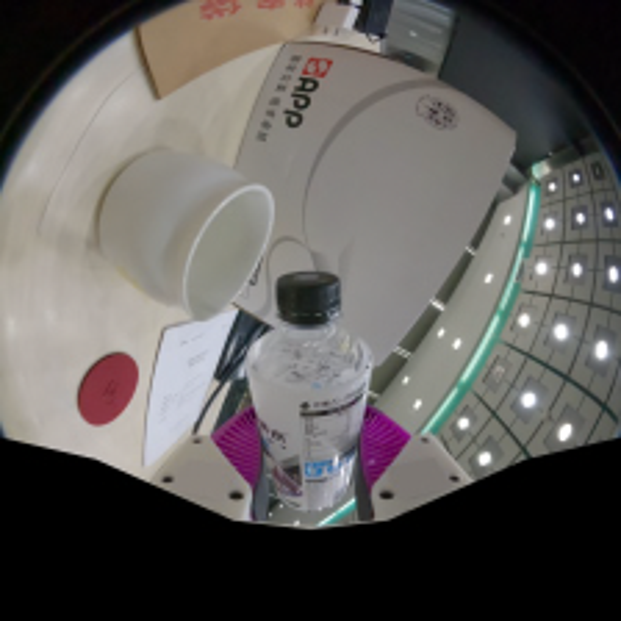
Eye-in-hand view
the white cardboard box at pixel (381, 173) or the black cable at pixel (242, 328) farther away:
The black cable
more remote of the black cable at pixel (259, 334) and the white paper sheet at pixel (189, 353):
The black cable
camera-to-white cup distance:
8 cm
